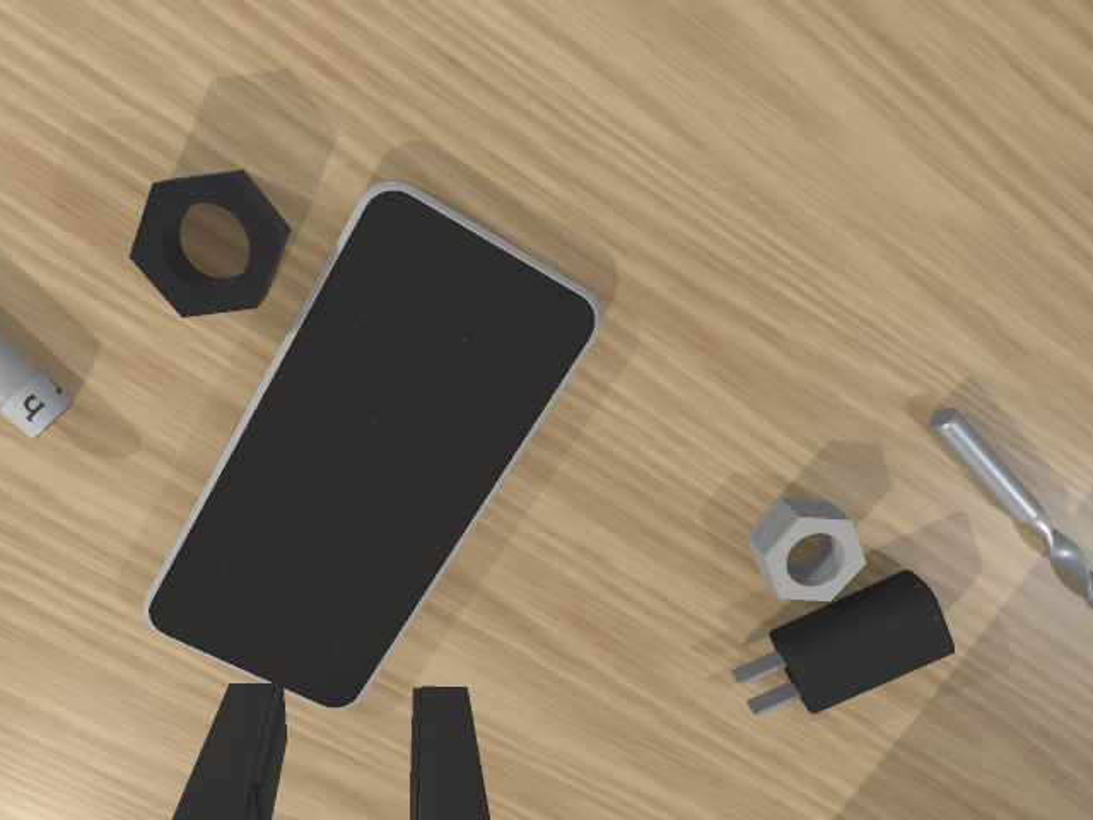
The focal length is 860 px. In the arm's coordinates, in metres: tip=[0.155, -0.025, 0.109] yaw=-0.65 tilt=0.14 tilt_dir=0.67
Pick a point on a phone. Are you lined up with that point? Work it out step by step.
Phone: pixel (371, 446)
Spot straight below the gripper: (374, 430)
Gap right in the image ≈ -0.001 m
Gap up in the image ≈ -0.005 m
Image right, in the arm's axes = (cos(yaw), sin(yaw)) = (cos(-0.65), sin(-0.65)) = (0.796, -0.605)
Image up, in the arm's axes = (-sin(yaw), cos(yaw)) = (0.605, 0.796)
Move = gap right × image right + gap up × image up = -0.001 × (0.796, -0.605) + (-0.005) × (0.605, 0.796) = (-0.004, -0.003) m
Goal = tip + move = (0.155, -0.025) + (-0.004, -0.003) = (0.151, -0.028) m
Length of the move = √((-0.004)² + (-0.003)²) = 0.005 m
Lined up (within 0.02 m)? 0.005 < 0.02, so yes
